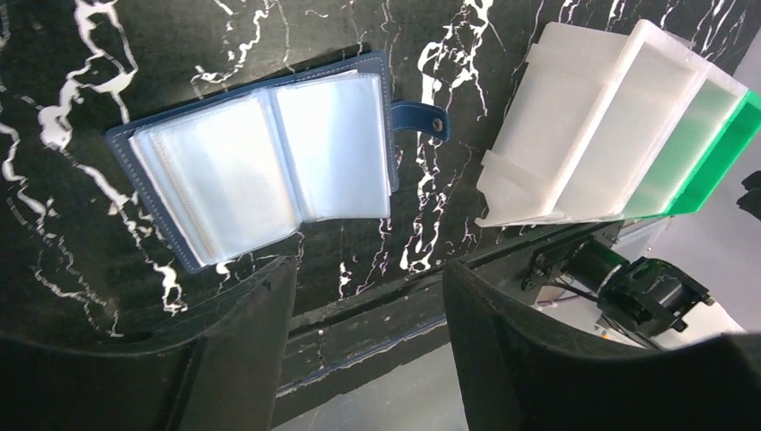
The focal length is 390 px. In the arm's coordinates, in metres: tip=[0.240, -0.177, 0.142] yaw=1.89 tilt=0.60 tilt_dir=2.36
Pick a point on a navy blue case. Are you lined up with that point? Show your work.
Navy blue case: at (410, 116)
Spot straight below the gripper: (267, 152)
Offset right in the picture ~ 0.104 m
Offset up in the picture ~ 0.002 m
Picture right, in the arm's axes = (cos(yaw), sin(yaw)) = (cos(1.89), sin(1.89)) = (-0.314, 0.949)
Picture up, in the arm's axes = (-sin(yaw), cos(yaw)) = (-0.949, -0.314)
Move = offset right * picture right + offset up * picture up = 0.104 * (-0.314, 0.949) + 0.002 * (-0.949, -0.314) = (-0.035, 0.098) m
New position = tip + move = (0.240, -0.177) + (-0.035, 0.098) = (0.205, -0.079) m
Distance to move = sqrt((-0.035)**2 + 0.098**2) = 0.104 m
Lined up (within 0.02 m)? 0.104 >= 0.02, so no
